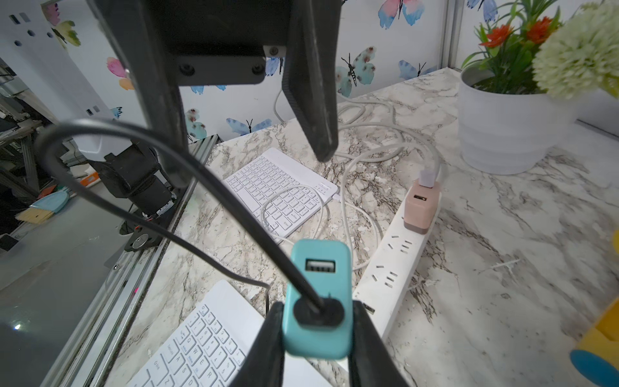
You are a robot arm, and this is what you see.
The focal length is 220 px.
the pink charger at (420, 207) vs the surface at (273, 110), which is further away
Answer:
the surface at (273, 110)
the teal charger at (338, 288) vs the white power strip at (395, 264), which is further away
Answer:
the white power strip
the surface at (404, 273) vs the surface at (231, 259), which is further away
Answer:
the surface at (231, 259)
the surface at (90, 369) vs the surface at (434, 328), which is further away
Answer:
the surface at (90, 369)
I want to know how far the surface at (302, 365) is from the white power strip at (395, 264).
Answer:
13.4 cm
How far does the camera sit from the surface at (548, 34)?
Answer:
21.7 cm
